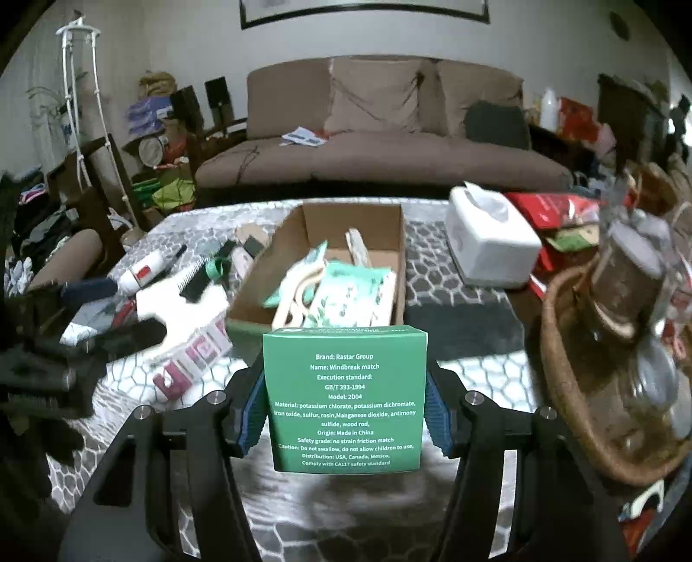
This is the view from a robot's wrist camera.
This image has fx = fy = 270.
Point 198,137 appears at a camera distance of 1049 mm.
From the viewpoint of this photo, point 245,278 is 274 mm away.
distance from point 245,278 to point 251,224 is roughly 314 mm
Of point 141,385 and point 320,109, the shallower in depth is point 141,385.
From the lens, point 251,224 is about 548 mm away.
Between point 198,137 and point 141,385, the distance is 1231 mm.
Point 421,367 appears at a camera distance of 89 mm.
